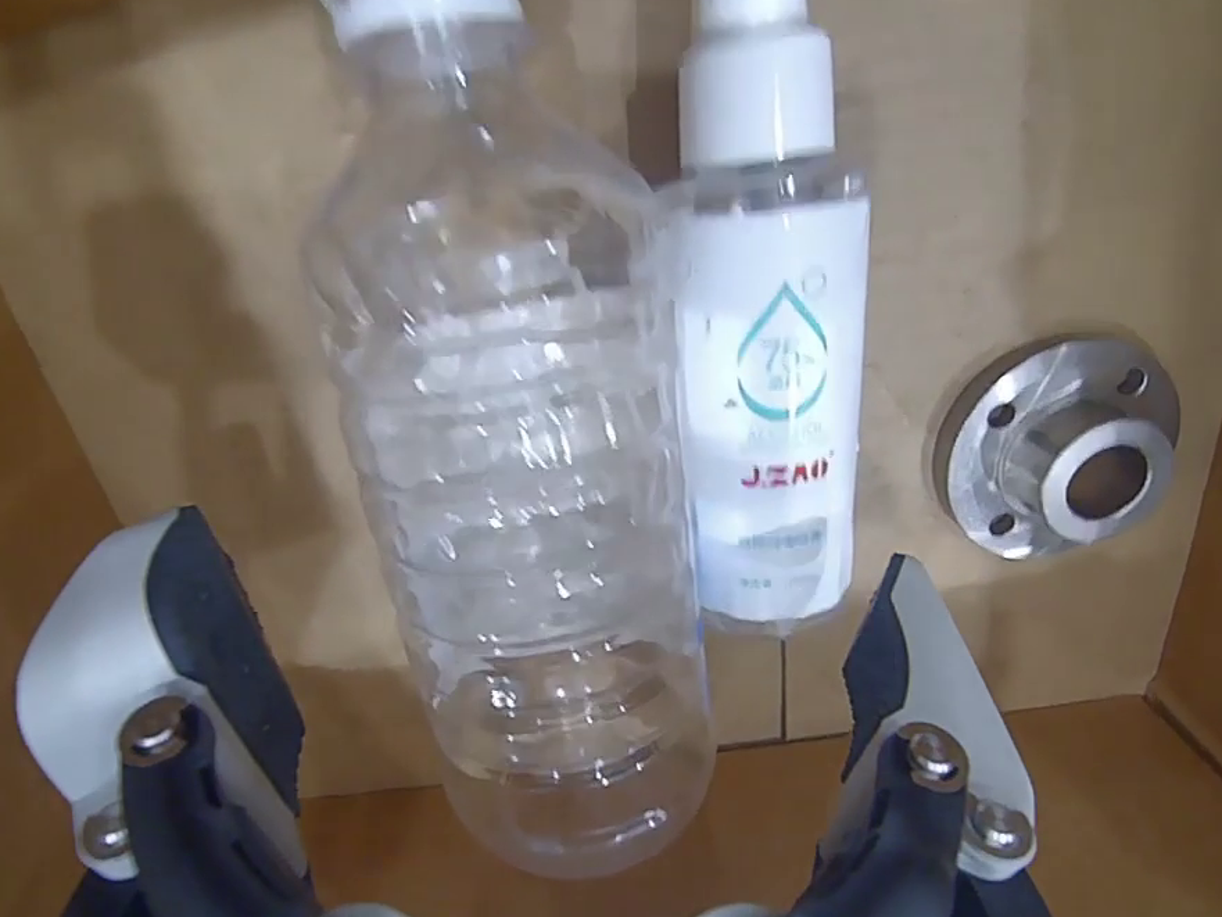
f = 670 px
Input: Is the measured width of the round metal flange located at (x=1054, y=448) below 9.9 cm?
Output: Yes
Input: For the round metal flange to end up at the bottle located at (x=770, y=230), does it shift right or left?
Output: Left
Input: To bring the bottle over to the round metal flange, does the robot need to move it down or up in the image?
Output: Down
